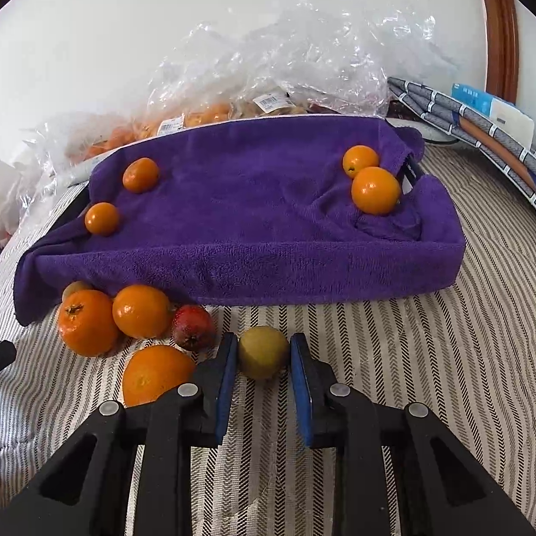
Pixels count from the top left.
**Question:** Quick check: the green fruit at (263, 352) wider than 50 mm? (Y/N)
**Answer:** N

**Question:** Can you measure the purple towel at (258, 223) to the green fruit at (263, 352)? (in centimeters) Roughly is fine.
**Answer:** 10 cm

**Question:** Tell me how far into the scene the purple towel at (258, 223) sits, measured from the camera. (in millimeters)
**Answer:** 180 mm

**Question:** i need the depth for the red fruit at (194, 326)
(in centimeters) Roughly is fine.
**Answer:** 12 cm

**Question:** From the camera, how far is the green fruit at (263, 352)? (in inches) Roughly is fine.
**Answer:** 4 in

